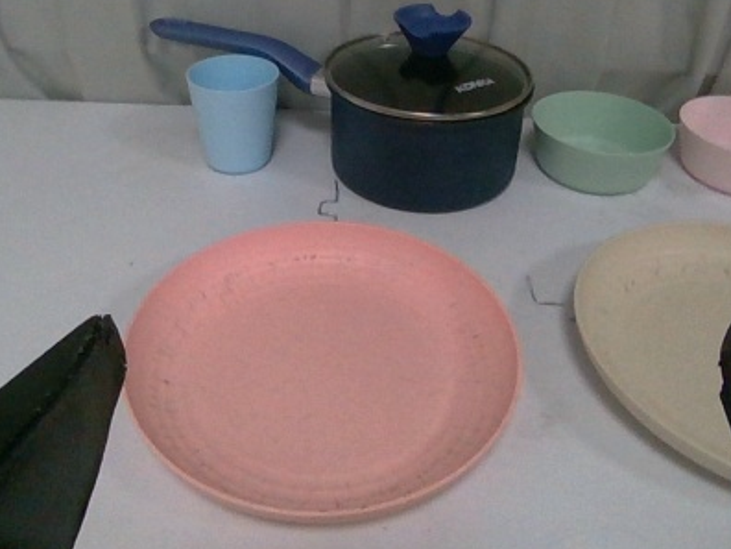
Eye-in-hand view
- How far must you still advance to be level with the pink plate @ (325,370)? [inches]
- Close to 9.7 inches.
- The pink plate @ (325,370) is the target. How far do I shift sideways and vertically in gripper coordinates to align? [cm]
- Shift 1.6 centimetres left and 25.7 centimetres down.
